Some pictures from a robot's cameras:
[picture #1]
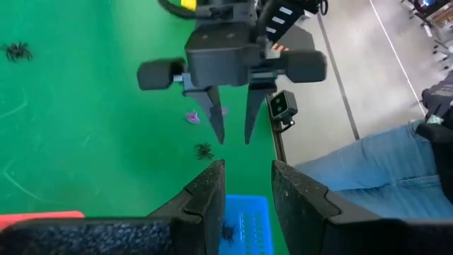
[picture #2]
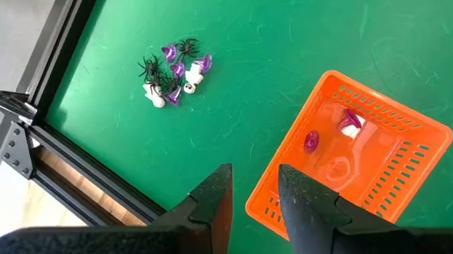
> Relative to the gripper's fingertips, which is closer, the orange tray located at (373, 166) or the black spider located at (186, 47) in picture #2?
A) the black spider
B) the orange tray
B
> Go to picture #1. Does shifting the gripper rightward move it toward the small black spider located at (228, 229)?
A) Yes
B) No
B
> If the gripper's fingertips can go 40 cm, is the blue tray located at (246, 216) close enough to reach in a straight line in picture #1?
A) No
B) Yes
B
